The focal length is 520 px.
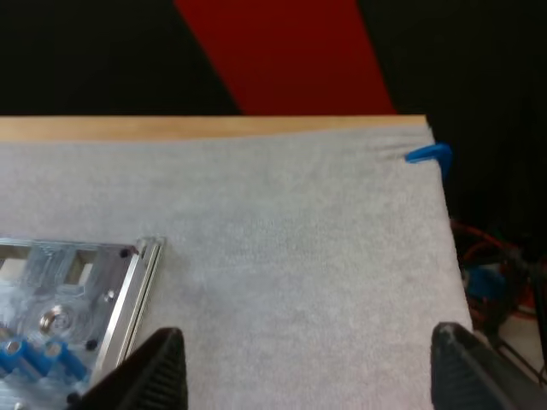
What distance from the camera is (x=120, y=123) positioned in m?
0.712

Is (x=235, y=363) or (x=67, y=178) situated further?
(x=67, y=178)

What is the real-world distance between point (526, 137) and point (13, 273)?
0.998m

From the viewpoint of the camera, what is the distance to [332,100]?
1053mm

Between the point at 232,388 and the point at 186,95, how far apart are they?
723mm

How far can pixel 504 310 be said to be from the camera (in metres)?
1.182

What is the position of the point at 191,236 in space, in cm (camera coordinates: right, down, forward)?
(-9.9, 2.6, 58.2)

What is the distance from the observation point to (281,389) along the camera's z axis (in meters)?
0.469

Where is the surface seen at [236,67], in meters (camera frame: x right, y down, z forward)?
(-0.084, -0.281, 1.002)

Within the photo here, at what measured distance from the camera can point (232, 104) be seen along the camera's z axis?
3.524 ft

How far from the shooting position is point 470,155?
1.150 meters

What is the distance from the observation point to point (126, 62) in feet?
3.289

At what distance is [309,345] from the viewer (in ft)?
1.622

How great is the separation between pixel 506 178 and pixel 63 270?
98.5cm

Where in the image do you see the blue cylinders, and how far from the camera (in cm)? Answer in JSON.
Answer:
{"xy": [34, 355], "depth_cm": 40.7}

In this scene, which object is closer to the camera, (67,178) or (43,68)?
(67,178)

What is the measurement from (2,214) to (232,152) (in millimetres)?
280

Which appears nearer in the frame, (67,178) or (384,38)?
(67,178)
